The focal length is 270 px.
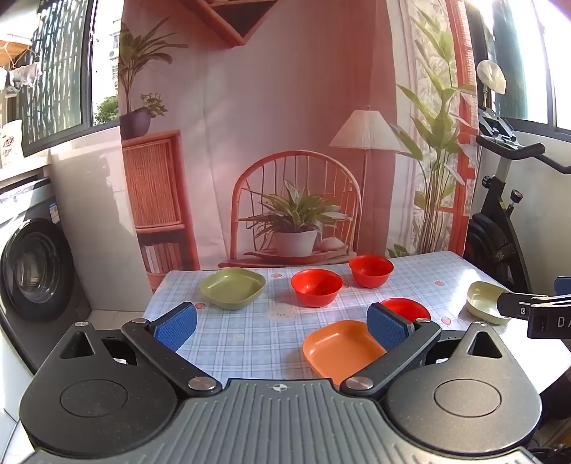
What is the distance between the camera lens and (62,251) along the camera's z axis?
103.8cm

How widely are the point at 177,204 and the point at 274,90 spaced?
1.459 ft

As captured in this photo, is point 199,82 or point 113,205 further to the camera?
point 113,205

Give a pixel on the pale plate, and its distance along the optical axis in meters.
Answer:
(484, 300), 0.524 meters

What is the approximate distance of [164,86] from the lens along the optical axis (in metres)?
0.630

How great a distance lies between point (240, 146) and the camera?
2.386 feet

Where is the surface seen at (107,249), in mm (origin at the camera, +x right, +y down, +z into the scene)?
(-903, 45, 1194)

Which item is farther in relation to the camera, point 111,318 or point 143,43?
point 111,318

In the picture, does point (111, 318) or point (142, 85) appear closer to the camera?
point (142, 85)

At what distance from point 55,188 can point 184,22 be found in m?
1.099

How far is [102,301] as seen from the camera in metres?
1.318

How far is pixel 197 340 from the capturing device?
49.5 cm

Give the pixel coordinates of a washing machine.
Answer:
(32, 264)

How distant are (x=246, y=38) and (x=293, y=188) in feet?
1.590

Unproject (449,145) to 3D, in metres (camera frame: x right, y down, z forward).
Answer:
(0.604, -0.341, 0.764)

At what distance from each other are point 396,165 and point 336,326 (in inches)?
22.52

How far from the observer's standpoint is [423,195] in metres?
0.833

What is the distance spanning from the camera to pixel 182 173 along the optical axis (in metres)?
0.738

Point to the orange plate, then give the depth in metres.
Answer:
(339, 348), 0.461 metres

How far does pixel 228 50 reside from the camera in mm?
609
